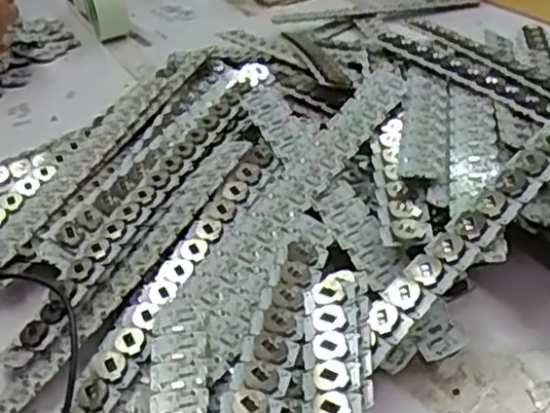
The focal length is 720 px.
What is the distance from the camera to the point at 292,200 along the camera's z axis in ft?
1.527

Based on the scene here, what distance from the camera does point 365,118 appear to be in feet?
1.657

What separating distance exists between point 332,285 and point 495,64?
0.262 meters

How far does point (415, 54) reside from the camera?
0.576m

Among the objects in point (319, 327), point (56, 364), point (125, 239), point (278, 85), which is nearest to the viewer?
point (319, 327)

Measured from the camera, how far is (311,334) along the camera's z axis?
0.384 metres

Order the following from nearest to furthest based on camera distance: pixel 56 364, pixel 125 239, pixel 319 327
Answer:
1. pixel 319 327
2. pixel 56 364
3. pixel 125 239

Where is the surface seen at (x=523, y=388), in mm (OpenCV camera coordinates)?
(133, 97, 386)

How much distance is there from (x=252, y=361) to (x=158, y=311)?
7.6 cm

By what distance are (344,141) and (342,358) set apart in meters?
0.178

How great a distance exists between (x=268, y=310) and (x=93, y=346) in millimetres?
108

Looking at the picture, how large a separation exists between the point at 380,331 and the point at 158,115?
11.84 inches

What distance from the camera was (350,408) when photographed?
0.339 m

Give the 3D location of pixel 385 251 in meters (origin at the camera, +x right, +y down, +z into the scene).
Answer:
(0.066, 0.027, 0.432)

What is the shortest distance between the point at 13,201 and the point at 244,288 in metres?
0.225

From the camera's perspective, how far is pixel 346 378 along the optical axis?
354mm

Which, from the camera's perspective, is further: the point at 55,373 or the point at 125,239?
the point at 125,239

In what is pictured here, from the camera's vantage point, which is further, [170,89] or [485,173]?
[170,89]

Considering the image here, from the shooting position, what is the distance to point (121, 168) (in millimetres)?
544

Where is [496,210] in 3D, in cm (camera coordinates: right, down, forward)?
(12.2, 0.2, 39.8)

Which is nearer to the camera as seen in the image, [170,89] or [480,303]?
[480,303]

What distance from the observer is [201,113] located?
1.892ft

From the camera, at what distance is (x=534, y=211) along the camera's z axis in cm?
42.8
